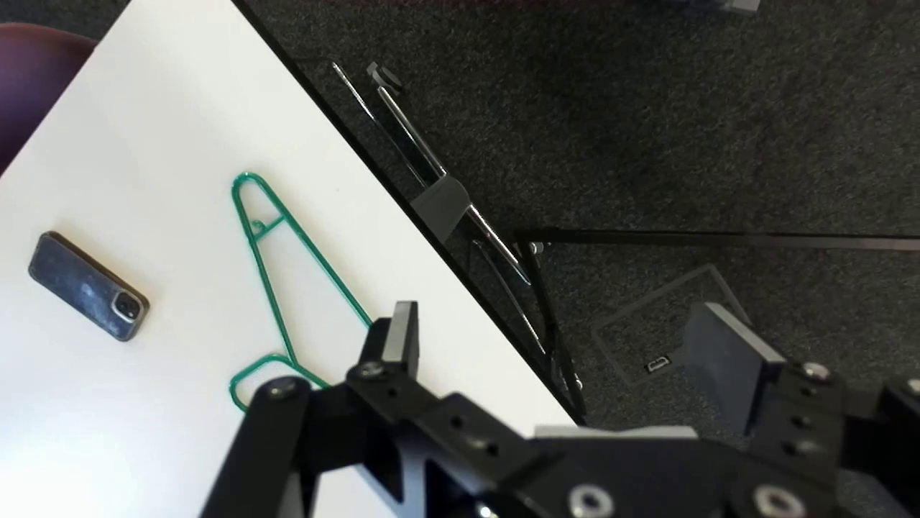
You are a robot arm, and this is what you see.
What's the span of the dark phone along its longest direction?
Roughly 15.3 centimeters.
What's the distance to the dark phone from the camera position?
Roughly 60.4 centimeters.
